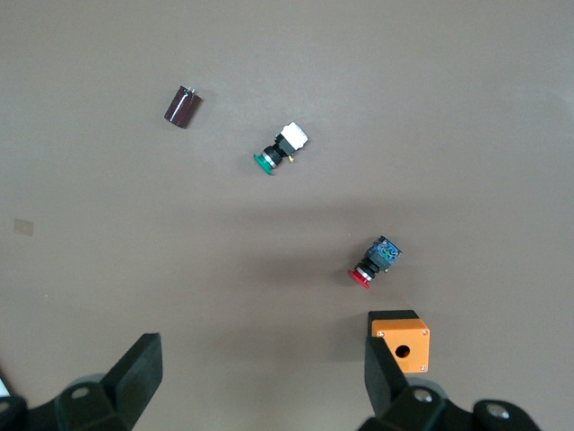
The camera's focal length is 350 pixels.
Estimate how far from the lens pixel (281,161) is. ~50.4 cm
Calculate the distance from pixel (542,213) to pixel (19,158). ~80.4 cm
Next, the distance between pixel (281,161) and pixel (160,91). ~20.2 cm
